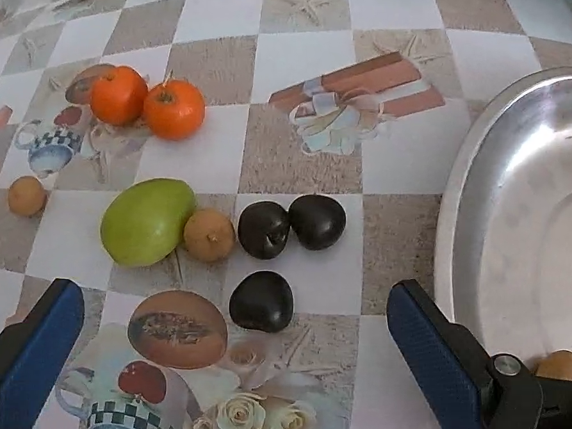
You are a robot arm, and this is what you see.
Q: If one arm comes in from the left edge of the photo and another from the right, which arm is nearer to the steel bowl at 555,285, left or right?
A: right
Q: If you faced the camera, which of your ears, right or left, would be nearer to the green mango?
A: right
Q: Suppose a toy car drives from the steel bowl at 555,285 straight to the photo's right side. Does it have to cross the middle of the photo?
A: no
